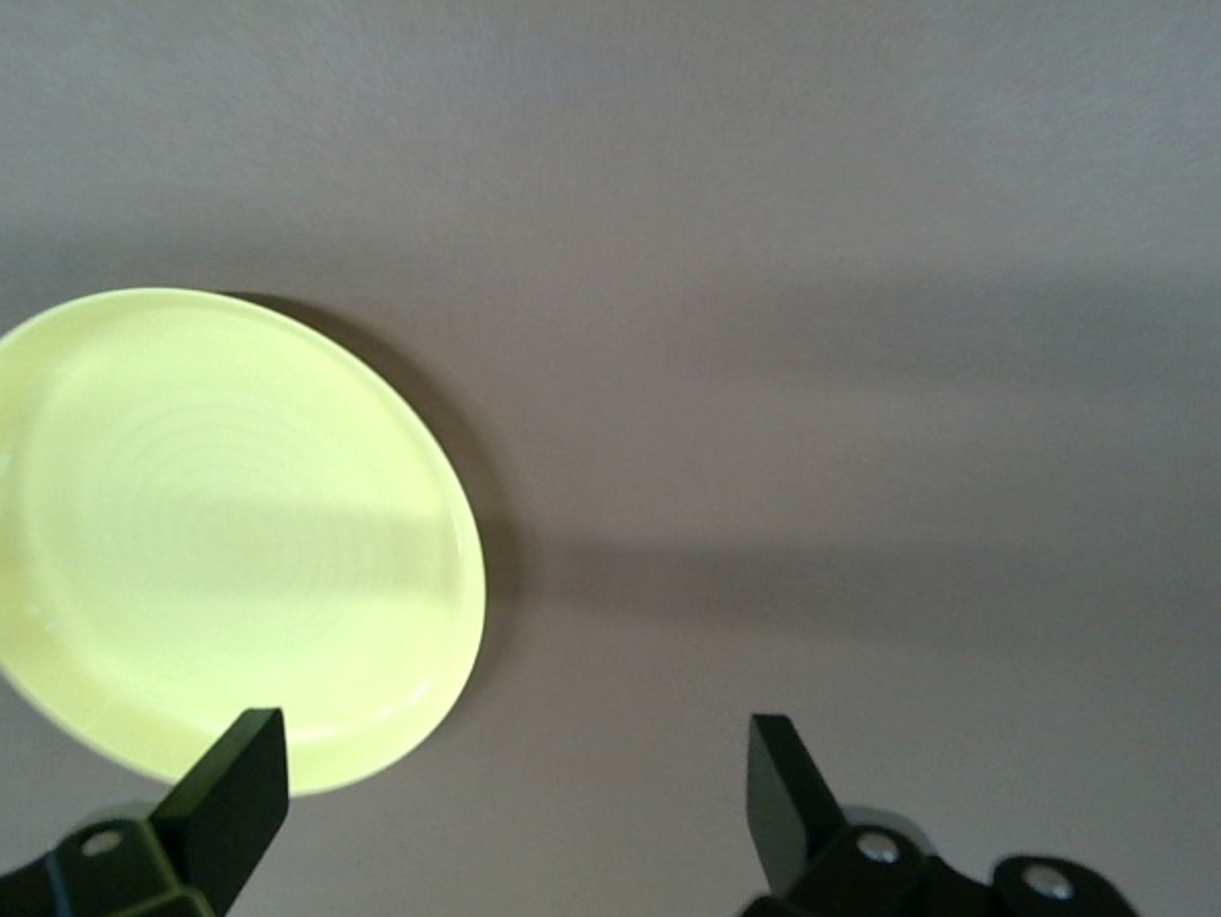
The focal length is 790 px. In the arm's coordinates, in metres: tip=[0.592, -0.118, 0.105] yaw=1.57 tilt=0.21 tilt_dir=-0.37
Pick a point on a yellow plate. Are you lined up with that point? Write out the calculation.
Yellow plate: at (199, 524)
Going straight down, the gripper lands at: (565, 529)
Error right in the picture ≈ -0.128 m
Error up in the picture ≈ 0.000 m
Picture right, in the arm's axes = (cos(yaw), sin(yaw)) = (cos(1.57), sin(1.57)) = (0.001, 1.000)
Picture up, in the arm's axes = (-sin(yaw), cos(yaw)) = (-1.000, 0.001)
Move = error right × picture right + error up × picture up = -0.128 × (0.001, 1.000) + 0.000 × (-1.000, 0.001) = (0.000, -0.128) m
New position = tip + move = (0.592, -0.118) + (0.000, -0.128) = (0.592, -0.246) m
Distance to move = √(0.000² + (-0.128)²) = 0.128 m
Lined up (within 0.02 m)? 0.128 ≥ 0.02, so no
